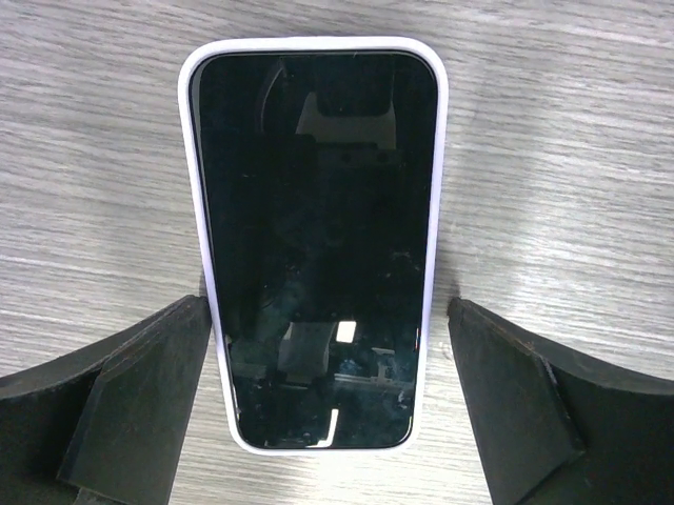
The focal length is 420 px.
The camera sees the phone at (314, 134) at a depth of 12.2 centimetres.
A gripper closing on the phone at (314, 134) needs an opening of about 7.8 centimetres.
